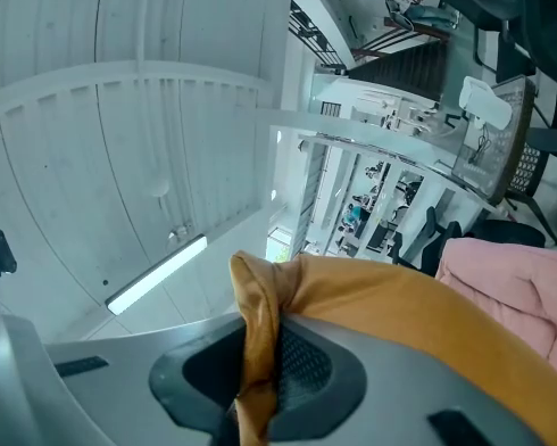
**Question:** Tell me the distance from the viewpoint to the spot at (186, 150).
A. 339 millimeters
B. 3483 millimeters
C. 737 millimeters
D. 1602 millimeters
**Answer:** D. 1602 millimeters

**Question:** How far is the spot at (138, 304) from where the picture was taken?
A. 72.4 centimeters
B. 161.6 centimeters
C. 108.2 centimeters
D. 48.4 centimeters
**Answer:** B. 161.6 centimeters

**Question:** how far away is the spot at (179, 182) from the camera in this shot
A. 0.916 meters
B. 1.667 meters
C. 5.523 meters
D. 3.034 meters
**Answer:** B. 1.667 meters

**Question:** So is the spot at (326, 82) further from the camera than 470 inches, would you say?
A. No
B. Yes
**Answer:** A. No

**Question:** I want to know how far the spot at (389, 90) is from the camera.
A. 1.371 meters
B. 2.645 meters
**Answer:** B. 2.645 meters

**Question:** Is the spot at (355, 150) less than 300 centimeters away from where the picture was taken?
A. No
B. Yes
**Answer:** B. Yes

